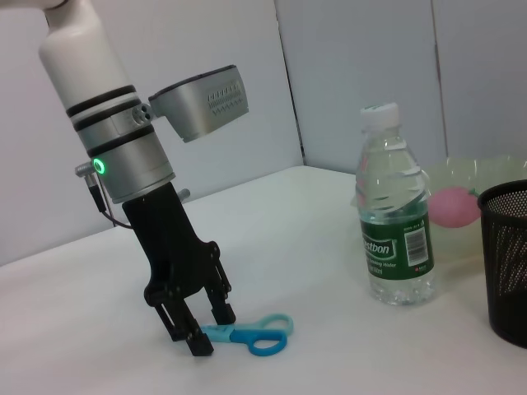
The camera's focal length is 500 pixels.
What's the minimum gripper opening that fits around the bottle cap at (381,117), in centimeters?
Approximately 2.0 cm
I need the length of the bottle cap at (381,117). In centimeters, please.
Approximately 3.0 cm
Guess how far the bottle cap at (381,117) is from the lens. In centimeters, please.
Approximately 41.1 cm
